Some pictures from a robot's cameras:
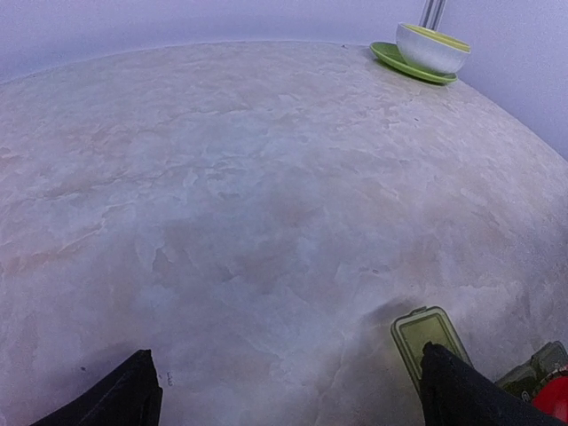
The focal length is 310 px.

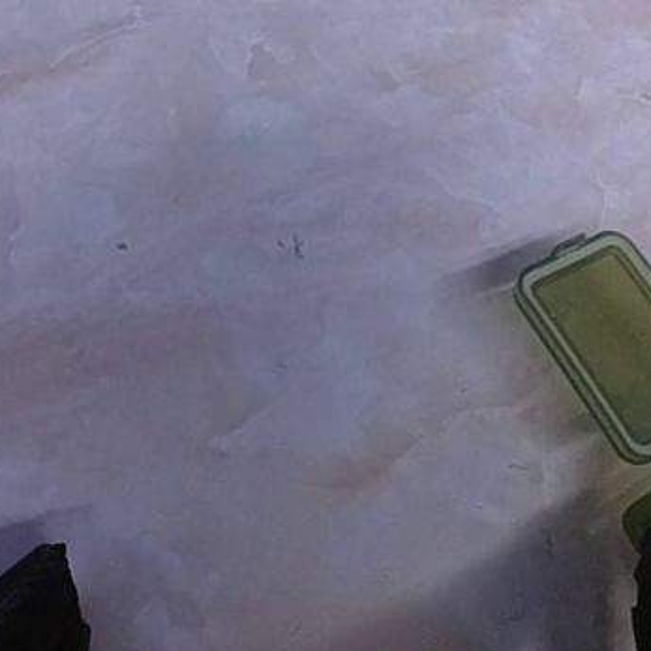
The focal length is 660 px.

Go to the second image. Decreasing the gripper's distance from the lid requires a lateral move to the right.
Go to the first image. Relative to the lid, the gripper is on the left.
